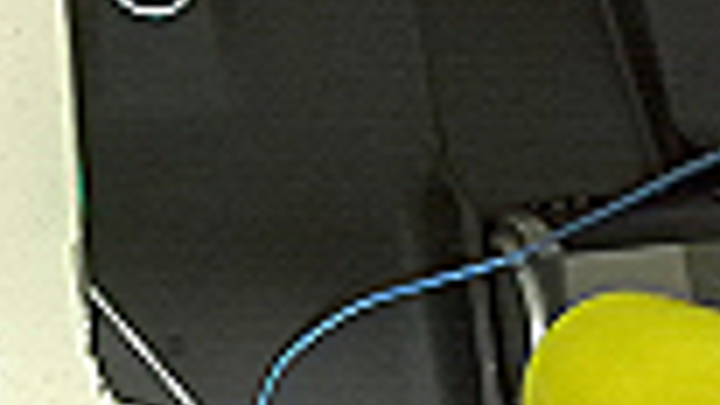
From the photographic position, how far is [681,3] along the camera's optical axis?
0.488m

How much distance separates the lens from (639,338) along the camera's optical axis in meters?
0.186

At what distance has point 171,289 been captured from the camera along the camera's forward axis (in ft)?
1.285

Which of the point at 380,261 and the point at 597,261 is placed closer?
the point at 597,261

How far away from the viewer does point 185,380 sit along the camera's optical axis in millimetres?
378

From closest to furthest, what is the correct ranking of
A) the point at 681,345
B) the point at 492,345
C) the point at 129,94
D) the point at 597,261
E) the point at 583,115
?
the point at 681,345
the point at 597,261
the point at 492,345
the point at 129,94
the point at 583,115

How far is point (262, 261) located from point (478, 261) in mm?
132

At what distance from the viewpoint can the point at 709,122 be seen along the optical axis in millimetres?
469

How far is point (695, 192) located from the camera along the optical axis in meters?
0.428

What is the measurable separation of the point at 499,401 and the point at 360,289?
0.107m

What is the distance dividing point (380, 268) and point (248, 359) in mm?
94

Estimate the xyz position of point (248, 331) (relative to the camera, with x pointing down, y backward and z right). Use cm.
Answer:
(7.7, -38.6, -6.5)

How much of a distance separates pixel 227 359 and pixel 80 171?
0.143 meters

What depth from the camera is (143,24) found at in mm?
420

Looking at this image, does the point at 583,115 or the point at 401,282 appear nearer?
the point at 401,282

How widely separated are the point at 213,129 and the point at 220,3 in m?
0.085

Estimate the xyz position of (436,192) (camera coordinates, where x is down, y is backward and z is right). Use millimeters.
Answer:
(-7, -410, 51)

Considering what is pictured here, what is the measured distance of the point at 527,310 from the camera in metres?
0.328

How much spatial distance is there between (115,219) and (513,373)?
0.822ft

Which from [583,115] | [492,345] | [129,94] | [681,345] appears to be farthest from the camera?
[583,115]

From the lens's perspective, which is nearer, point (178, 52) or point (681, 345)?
point (681, 345)

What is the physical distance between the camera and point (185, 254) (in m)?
0.396

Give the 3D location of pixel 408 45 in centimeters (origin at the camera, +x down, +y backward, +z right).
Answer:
(-10.9, -43.7, 3.5)
